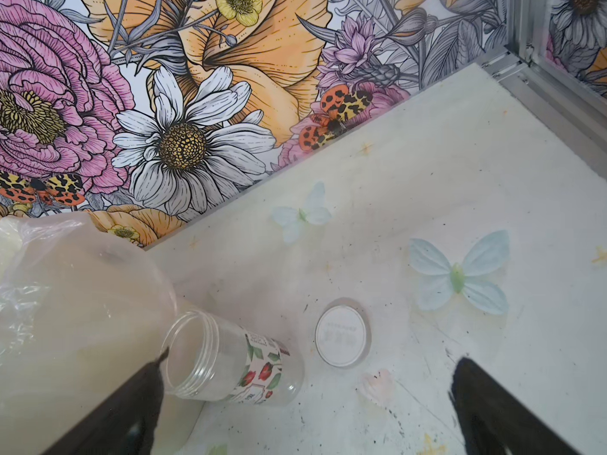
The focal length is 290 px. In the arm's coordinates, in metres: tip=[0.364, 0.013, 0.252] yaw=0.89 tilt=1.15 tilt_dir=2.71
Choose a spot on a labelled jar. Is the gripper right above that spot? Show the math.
Labelled jar: pixel (230, 363)
Where the gripper would land: (435, 411)
Offset right in the image: about -0.138 m
Offset up in the image: about 0.029 m
Image right, in the arm's axes = (cos(yaw), sin(yaw)) = (cos(0.89), sin(0.89)) = (0.629, 0.777)
Image up, in the arm's axes = (-sin(yaw), cos(yaw)) = (-0.777, 0.629)
Move = offset right * image right + offset up * image up = -0.138 * (0.629, 0.777) + 0.029 * (-0.777, 0.629) = (-0.109, -0.089) m
Target = tip + move = (0.364, 0.013) + (-0.109, -0.089) = (0.255, -0.076) m
Length of the move = sqrt((-0.109)^2 + (-0.089)^2) = 0.141 m
Lined up (within 0.02 m)? 0.141 >= 0.02, so no
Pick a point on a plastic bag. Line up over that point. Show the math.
Plastic bag: pixel (35, 318)
Where the gripper would land: (435, 411)
Offset right in the image: about -0.227 m
Offset up in the image: about 0.047 m
Image right, in the arm's axes = (cos(yaw), sin(yaw)) = (cos(0.89), sin(0.89)) = (0.629, 0.777)
Image up, in the arm's axes = (-sin(yaw), cos(yaw)) = (-0.777, 0.629)
Move = offset right * image right + offset up * image up = -0.227 * (0.629, 0.777) + 0.047 * (-0.777, 0.629) = (-0.179, -0.147) m
Target = tip + move = (0.364, 0.013) + (-0.179, -0.147) = (0.185, -0.134) m
Length of the move = sqrt((-0.179)^2 + (-0.147)^2) = 0.232 m
Lined up already (within 0.02 m)? 0.232 >= 0.02, so no
